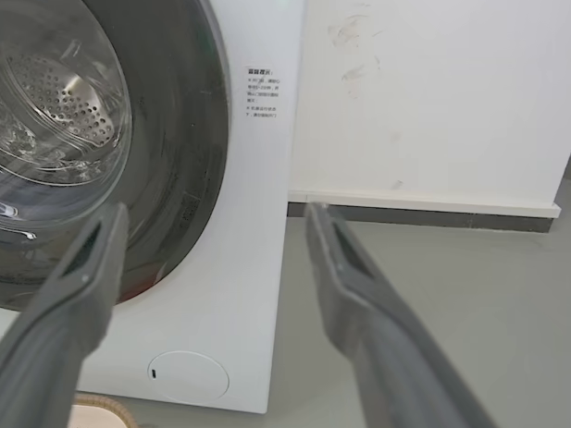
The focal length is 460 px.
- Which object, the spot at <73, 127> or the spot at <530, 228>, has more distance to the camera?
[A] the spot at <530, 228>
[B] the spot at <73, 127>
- [A] the spot at <530, 228>
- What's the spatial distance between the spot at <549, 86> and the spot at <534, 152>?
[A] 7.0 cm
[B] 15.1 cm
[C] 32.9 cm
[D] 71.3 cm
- [B] 15.1 cm
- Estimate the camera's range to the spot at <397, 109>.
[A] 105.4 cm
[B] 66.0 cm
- [A] 105.4 cm
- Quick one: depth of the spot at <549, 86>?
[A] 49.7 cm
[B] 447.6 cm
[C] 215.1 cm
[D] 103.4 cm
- [D] 103.4 cm
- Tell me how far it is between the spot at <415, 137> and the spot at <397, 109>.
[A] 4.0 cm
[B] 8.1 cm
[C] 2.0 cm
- [B] 8.1 cm
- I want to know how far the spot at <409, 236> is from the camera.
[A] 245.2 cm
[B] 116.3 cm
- [B] 116.3 cm
